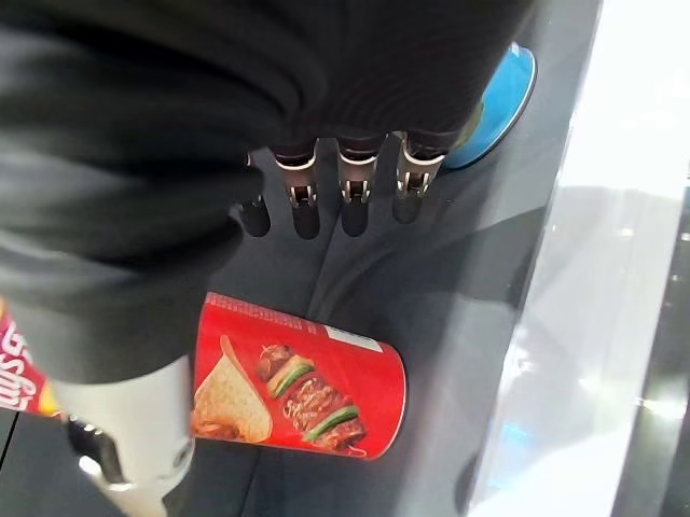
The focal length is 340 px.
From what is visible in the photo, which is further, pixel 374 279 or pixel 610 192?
pixel 374 279

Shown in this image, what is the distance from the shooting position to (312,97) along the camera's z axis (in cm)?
6.3

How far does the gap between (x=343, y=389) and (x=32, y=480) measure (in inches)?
10.84

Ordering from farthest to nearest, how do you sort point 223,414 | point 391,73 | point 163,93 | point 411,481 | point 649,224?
point 411,481 > point 223,414 > point 649,224 > point 391,73 > point 163,93

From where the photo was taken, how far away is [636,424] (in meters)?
0.106

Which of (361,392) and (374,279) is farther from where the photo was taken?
(374,279)

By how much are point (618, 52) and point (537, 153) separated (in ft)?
0.156

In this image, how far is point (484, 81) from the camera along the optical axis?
0.070 metres

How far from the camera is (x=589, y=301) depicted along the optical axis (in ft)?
0.385

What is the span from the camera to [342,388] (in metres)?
0.167

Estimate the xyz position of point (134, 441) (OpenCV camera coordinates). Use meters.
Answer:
(-0.035, 0.030, 0.063)

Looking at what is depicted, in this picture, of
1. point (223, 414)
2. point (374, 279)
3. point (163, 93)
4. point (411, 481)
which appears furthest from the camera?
point (374, 279)

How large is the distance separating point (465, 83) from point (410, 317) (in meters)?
0.168

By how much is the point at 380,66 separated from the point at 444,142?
1.85 inches

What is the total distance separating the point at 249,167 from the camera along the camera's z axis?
0.202ft

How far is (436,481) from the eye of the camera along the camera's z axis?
0.170 m

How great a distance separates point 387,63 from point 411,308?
0.584 feet

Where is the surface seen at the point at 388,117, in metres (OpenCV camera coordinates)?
(0.013, -0.035, 0.076)

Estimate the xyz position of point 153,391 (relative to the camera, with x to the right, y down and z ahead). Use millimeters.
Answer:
(-31, 21, 62)

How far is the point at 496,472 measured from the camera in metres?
0.123

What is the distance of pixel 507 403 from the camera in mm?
128

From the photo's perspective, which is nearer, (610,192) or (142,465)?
(142,465)
